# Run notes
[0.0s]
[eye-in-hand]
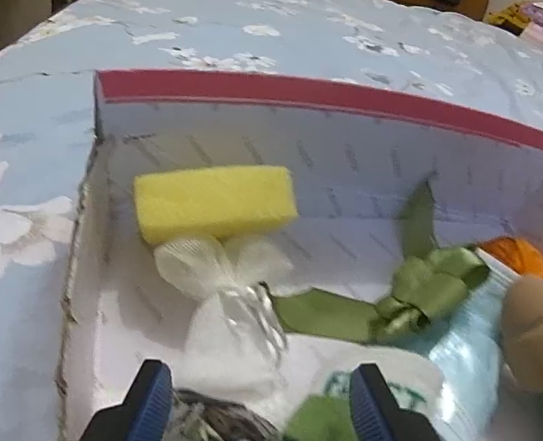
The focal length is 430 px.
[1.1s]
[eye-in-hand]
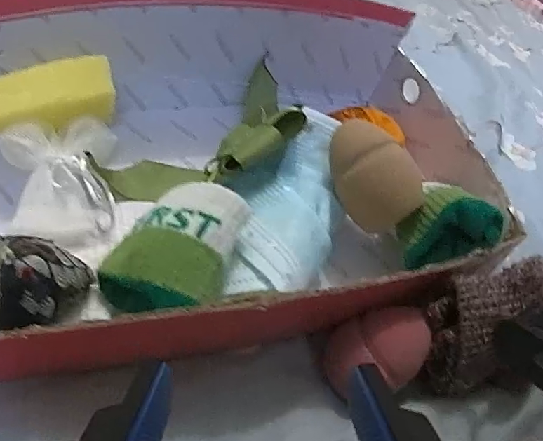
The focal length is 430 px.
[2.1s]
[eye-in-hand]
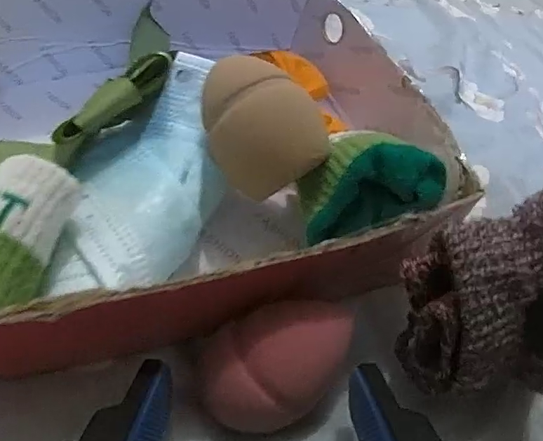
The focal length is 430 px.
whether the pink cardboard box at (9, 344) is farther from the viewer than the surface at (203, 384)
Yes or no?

No.

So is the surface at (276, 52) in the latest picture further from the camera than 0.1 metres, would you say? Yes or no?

Yes.

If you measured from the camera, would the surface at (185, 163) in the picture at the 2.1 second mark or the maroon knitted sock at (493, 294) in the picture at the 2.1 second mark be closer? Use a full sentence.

Between the surface at (185, 163) in the picture at the 2.1 second mark and the maroon knitted sock at (493, 294) in the picture at the 2.1 second mark, the one more in the foreground is the maroon knitted sock at (493, 294) in the picture at the 2.1 second mark.

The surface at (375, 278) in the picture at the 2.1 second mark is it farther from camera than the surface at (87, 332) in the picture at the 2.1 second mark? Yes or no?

Yes.

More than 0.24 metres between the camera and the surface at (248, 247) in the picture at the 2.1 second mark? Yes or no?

No.

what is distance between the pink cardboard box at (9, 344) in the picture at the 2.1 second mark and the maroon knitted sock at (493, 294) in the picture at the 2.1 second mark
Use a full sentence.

The real-world distance between the pink cardboard box at (9, 344) in the picture at the 2.1 second mark and the maroon knitted sock at (493, 294) in the picture at the 2.1 second mark is approximately 0.130 metres.

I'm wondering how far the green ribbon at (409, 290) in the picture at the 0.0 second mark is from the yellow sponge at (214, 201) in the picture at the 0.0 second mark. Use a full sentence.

The distance separating the yellow sponge at (214, 201) in the picture at the 0.0 second mark and the green ribbon at (409, 290) in the picture at the 0.0 second mark is roughly 0.099 metres.

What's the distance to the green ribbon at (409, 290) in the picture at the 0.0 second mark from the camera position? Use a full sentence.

The green ribbon at (409, 290) in the picture at the 0.0 second mark is at a depth of 0.195 metres.

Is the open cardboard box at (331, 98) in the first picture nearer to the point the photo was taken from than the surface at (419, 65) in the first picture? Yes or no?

Yes.

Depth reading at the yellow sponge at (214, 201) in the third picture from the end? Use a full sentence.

Measured from the camera, the yellow sponge at (214, 201) in the third picture from the end is 0.179 metres away.

